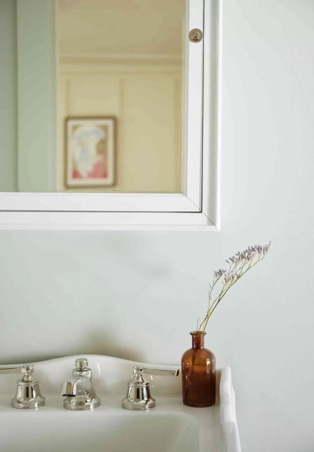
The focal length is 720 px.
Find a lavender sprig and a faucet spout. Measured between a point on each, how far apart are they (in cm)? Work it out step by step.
Lavender sprig: pixel (232, 274), depth ~ 131.5 cm
Faucet spout: pixel (80, 388), depth ~ 121.5 cm
Gap in the image plane ~ 32.7 cm
Depth gap = 131.5 - 121.5 = 10.0 cm
Straight-line distance = sqrt(gap in the image plane**2 + depth gap**2) = sqrt(32.7**2 + 10.0**2) = 34.2 cm
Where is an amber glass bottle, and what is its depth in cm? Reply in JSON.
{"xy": [198, 374], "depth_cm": 122.4}
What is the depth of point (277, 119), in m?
1.340
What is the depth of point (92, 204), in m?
1.306
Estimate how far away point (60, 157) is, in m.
1.299
